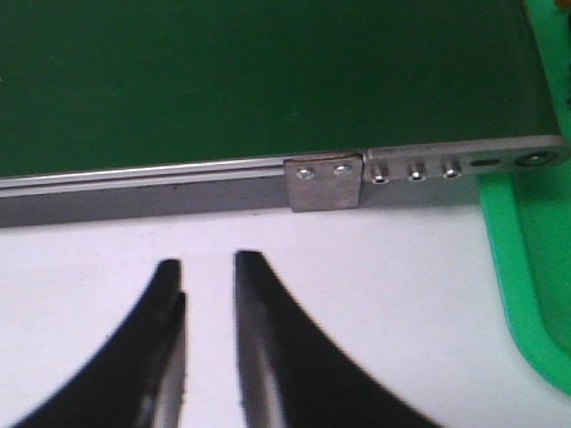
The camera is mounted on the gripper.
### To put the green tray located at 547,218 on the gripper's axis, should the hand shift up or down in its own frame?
Down.

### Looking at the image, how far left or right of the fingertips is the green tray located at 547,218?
Right: 15.8 centimetres.

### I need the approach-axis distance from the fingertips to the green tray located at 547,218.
16.5 centimetres.

